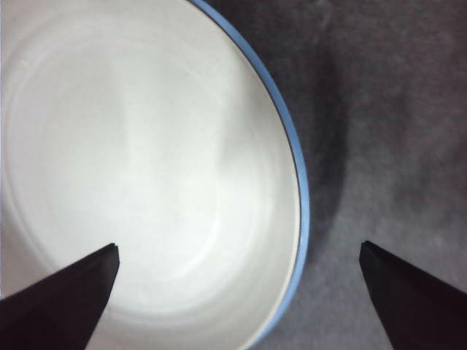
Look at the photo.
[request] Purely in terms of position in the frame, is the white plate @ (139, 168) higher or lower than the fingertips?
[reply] Higher.
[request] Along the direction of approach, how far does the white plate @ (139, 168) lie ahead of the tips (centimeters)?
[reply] Around 6.9cm.
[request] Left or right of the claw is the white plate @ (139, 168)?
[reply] Left.
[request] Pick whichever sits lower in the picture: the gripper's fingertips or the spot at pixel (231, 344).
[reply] The spot at pixel (231, 344).
